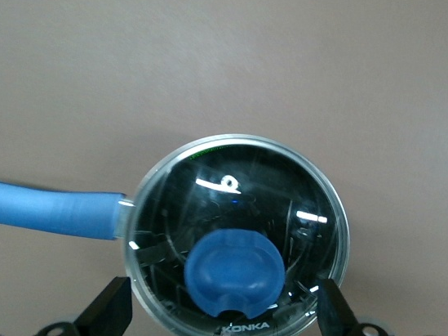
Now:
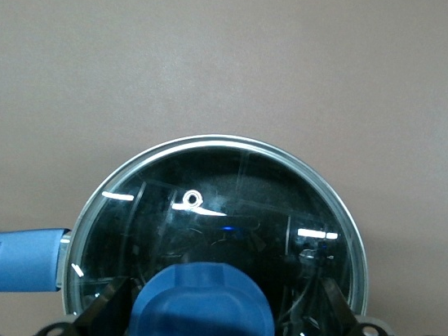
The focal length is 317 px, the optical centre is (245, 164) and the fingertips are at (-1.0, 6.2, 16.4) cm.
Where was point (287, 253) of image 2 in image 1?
[287, 229]
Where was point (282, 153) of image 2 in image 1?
[299, 154]
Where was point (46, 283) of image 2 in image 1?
[107, 233]
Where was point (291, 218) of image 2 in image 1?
[293, 202]
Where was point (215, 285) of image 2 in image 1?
[247, 246]
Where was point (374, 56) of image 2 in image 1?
[376, 75]
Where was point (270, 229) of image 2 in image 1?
[276, 209]
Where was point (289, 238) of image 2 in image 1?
[289, 217]
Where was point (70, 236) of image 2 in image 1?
[132, 201]
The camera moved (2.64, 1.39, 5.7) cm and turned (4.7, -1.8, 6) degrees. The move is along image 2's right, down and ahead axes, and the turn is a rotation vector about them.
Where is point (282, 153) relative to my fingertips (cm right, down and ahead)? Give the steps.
Same point in image 1: (299, 154)
Lens distortion: small
With the camera's turn undone = (299, 154) rotated by (-4.7, 1.8, -6) degrees = (309, 174)
Parallax in x = 309 − 282 = 27 px
Pixels from centre = 309 − 245 = 64 px
Depth = (focal length × move right − pixels from centre × move ahead) ÷ parallax = (317 × 2.64 − 64 × 5.7) ÷ 27 = (836.88 − 364.8) ÷ 27 = 472.08 ÷ 27 = 17.5 cm
Right of the camera = (x − centre x) × depth ÷ focal length = (282 − 245) × 17.5 ÷ 317 = 2.0 cm
Down from the camera = (y − centre y) × depth ÷ focal length = (153 − 164) × 17.5 ÷ 317 = -0.6 cm
Offset = (right, down, depth) − fingertips = (2.0, -0.6, 17.5) − (-1.0, 6.2, 16.4) = (3.0, -6.8, 1.1) cm
Is that point where the fingertips would close? no
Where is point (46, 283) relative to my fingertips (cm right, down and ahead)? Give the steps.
Same point in image 1: (107, 233)
Lens distortion: small
With the camera's turn undone = (107, 233) rotated by (-4.7, 1.8, -6) degrees = (125, 273)
Parallax in x = 125 − 46 = 79 px
Pixels from centre = 125 − 245 = -120 px
Depth = (focal length × move right − pixels from centre × move ahead) ÷ parallax = (317 × 2.64 − (-120) × 5.7) ÷ 79 = (836.88 − (-684)) ÷ 79 = 1520.88 ÷ 79 = 19.3 cm
Right of the camera ≈ -12.3 cm
Down from the camera ≈ 7.3 cm
Offset = (right, down, depth) − fingertips = (-12.3, 7.3, 19.3) − (-1.0, 6.2, 16.4) = (-11.3, 1.1, 2.9) cm
Is that point where the fingertips would close? no
